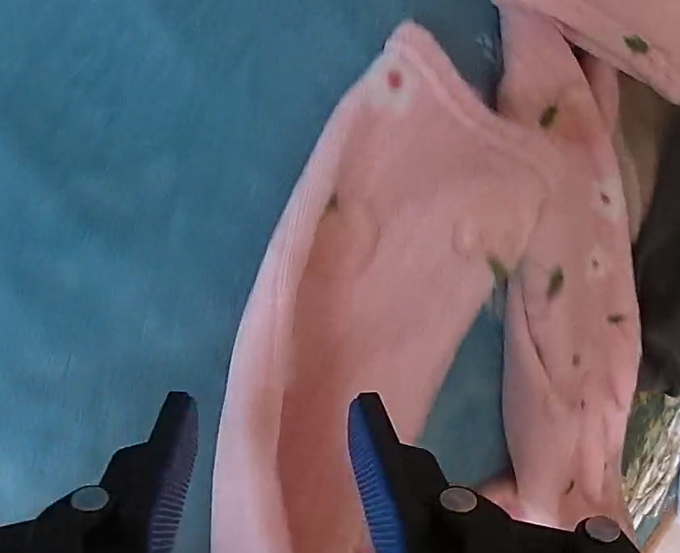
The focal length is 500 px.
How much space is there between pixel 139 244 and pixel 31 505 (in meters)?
0.132

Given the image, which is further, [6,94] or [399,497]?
[6,94]

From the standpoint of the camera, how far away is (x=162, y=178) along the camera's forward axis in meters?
0.178

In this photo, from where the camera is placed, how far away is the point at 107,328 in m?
0.180

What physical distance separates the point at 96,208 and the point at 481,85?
0.206m

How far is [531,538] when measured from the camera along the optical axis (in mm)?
76

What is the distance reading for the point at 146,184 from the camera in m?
0.175

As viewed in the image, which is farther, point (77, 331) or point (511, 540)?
point (77, 331)

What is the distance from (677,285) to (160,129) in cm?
39.7

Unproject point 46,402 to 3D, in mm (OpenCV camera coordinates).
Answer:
(-118, 53, 172)

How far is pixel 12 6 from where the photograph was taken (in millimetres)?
128

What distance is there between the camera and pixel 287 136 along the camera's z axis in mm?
201

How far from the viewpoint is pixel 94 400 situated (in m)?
0.184

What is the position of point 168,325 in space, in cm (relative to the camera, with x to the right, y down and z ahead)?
(-6.9, 2.0, 19.4)

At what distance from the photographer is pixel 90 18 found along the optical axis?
0.146 meters

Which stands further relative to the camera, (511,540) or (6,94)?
(6,94)

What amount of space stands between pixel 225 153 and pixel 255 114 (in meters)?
0.021

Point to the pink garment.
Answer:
(387,272)
